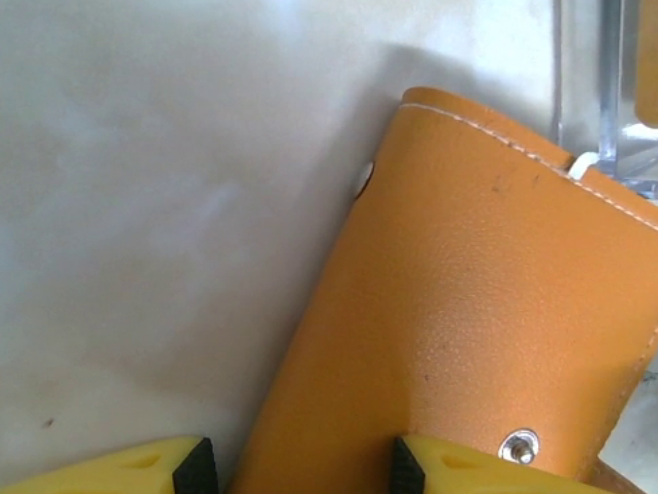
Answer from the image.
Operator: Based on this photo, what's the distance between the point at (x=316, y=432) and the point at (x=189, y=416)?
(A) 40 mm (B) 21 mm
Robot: (B) 21 mm
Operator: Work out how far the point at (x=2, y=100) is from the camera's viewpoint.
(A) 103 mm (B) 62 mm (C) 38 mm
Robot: (B) 62 mm
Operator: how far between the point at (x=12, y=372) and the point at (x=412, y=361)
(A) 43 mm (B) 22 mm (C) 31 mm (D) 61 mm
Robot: (D) 61 mm
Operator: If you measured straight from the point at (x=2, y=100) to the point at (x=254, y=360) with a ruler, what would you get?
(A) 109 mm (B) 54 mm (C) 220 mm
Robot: (B) 54 mm
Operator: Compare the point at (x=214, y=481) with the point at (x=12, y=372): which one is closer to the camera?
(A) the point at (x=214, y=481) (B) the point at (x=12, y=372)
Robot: (B) the point at (x=12, y=372)
